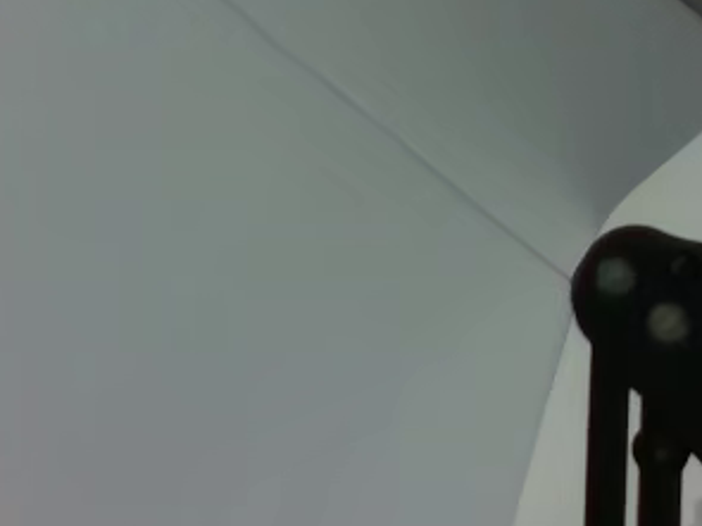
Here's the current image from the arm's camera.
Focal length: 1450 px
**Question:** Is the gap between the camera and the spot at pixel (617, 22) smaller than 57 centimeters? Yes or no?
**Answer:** No

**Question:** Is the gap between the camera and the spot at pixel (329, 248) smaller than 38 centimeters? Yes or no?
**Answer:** No

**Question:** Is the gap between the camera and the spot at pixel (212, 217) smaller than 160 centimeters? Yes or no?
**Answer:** Yes

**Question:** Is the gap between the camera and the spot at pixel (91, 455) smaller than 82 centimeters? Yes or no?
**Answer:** Yes

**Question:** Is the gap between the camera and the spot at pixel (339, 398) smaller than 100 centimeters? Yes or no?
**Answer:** Yes

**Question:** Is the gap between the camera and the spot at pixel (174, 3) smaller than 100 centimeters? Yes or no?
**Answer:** Yes

